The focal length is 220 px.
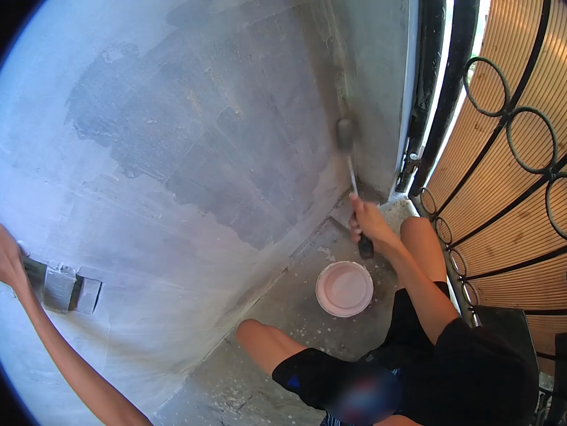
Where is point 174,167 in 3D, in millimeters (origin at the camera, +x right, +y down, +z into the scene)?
(-156, -65, 280)

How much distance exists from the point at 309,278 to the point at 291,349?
304 millimetres

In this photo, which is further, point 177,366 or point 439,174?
point 177,366

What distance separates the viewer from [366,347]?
653mm

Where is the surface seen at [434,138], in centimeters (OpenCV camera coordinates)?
(34.3, -17.5, 39.7)

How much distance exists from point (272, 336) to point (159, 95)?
62.6 cm

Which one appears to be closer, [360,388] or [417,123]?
[360,388]

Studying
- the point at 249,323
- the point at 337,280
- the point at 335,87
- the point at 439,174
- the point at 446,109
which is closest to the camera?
the point at 446,109

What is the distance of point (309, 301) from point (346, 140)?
563 mm

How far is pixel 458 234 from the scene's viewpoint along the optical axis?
461 mm

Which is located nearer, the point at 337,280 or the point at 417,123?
the point at 417,123

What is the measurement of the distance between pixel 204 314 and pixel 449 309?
646mm

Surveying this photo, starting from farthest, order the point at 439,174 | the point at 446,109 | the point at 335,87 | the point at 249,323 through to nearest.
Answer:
the point at 249,323, the point at 439,174, the point at 335,87, the point at 446,109

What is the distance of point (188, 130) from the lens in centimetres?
26.4

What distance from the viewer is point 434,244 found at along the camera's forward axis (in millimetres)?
451

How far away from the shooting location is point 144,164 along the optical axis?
0.241 m

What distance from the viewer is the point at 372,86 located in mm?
362

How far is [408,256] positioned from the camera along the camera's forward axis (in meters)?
0.353

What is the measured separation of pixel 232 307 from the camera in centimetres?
70.4

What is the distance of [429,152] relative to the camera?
449 mm

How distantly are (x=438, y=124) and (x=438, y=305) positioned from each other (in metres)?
0.370

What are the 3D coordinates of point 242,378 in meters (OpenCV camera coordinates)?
(-0.194, 0.701, 0.731)

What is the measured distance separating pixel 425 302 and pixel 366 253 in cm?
15.7
